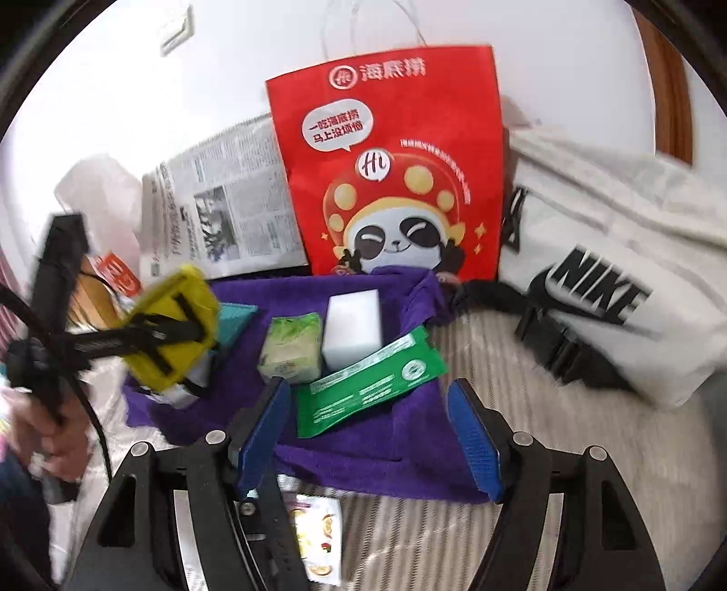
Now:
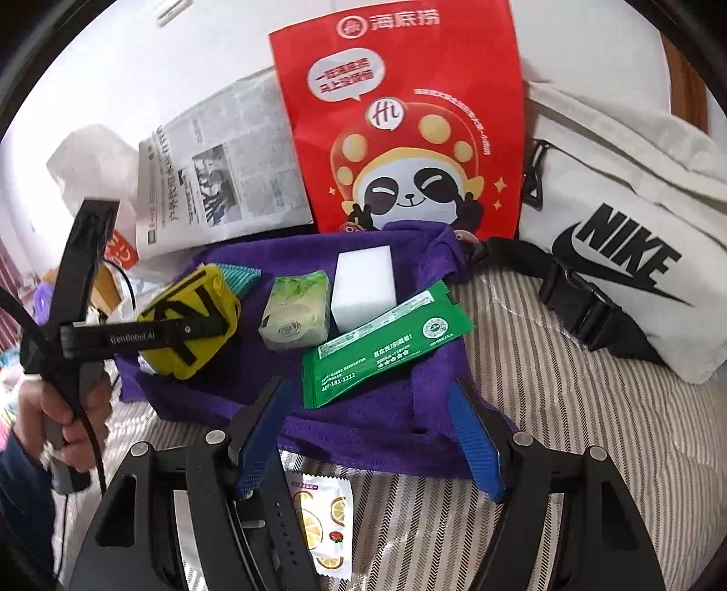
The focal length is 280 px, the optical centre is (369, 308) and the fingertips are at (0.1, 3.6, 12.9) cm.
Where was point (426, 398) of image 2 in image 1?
[405, 430]
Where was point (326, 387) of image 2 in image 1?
[318, 420]
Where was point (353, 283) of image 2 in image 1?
[343, 325]
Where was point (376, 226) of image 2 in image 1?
[365, 270]
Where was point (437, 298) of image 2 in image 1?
[417, 342]
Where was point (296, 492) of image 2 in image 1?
[291, 510]
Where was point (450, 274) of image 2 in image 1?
[431, 318]
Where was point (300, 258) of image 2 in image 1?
[294, 298]
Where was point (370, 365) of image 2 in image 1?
[357, 401]
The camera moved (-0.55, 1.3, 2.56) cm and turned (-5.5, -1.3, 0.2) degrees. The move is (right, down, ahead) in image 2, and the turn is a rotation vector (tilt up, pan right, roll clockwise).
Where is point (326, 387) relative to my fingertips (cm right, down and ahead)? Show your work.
In image 1: (318, 420)
Lens distortion: small
With the camera's turn undone = (318, 420) rotated by (5.5, 1.3, -0.2) degrees = (326, 390)
Parallax in y = 390 - 387 = 3 px, too small to triangulate
Depth by eye ≈ 18.9 cm
Right of the camera ≈ -3.0 cm
Down from the camera ≈ 5.6 cm
Offset = (right, down, depth) - fingertips = (-3.0, 5.6, 18.9) - (0.1, 3.6, 12.9) = (-3.1, 2.0, 6.0) cm
Between the fingers? no
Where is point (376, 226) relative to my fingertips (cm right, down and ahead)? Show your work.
In image 1: (365, 270)
Lens distortion: too large to triangulate
Depth by eye ≈ 29.1 cm
Right of the camera ≈ 0.8 cm
Down from the camera ≈ -8.7 cm
Offset = (right, down, depth) - fingertips = (0.8, -8.7, 29.1) - (0.1, 3.6, 12.9) = (0.7, -12.3, 16.2) cm
Between the fingers? no
